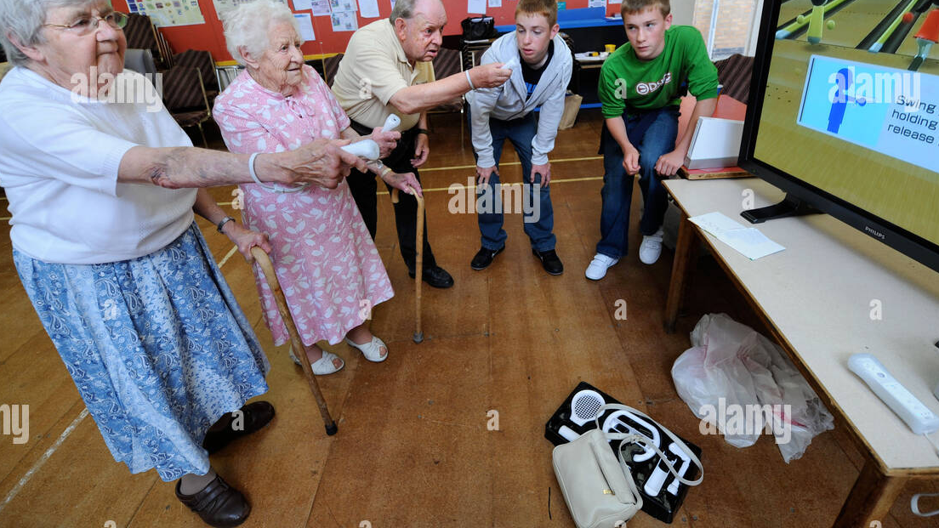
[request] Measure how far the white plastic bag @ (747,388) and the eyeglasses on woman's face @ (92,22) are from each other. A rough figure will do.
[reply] 1.6 m.
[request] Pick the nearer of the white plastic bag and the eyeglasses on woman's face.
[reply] The eyeglasses on woman's face.
